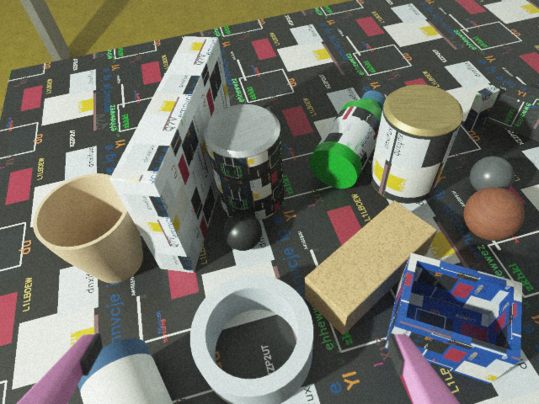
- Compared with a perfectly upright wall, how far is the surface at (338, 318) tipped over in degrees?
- About 0°.
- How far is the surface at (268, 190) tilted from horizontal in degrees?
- About 90°.
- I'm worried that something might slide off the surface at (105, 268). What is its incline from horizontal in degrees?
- About 79°.
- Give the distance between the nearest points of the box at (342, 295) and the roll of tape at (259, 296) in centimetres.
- About 1.6 cm.
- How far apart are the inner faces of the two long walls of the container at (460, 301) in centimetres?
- About 5.3 cm.
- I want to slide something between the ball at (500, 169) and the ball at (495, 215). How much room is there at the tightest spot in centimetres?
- About 0.9 cm.
